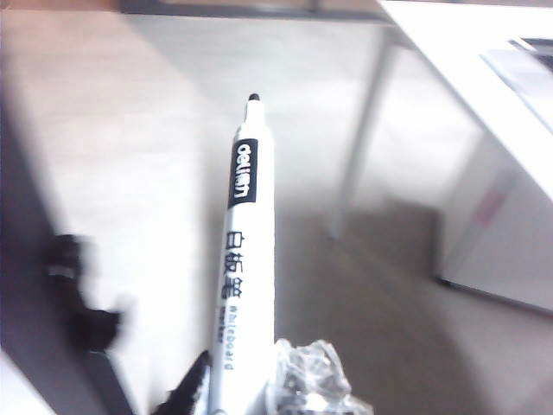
From the camera's viewpoint, is the spot at pixel 94,132 closer in than the marker pen located at 244,259?
A. No
B. Yes

A

From the camera's viewpoint, is the spot at pixel 15,256 closer in than the spot at pixel 277,96?
A. No
B. Yes

B

Does the spot at pixel 233,350 or the spot at pixel 149,370 sit farther from the camera?
A. the spot at pixel 149,370
B. the spot at pixel 233,350

A

How far away from the viewer does the spot at pixel 268,62 sit?
A. 1088 mm
B. 2346 mm

B

What's the distance to the spot at pixel 200,247 from the camera position?
A. 2810 mm
B. 1333 mm
C. 632 mm

B

